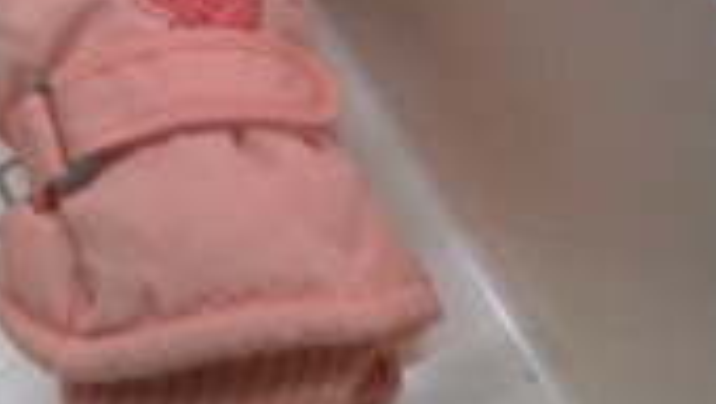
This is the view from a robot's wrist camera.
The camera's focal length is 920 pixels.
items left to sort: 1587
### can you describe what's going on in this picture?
it's a slightly blurry close-up of a padded pink glove with a strap, a buckle and a ribbed cuff. part of a red patterned decoration shows at the top. the glove is on something whitish, and there's a plain grey-brown area to the right.

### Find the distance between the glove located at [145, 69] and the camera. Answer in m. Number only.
0.182

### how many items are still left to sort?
1587 items

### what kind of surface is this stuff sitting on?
a plain whitish surface

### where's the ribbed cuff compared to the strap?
below the strap

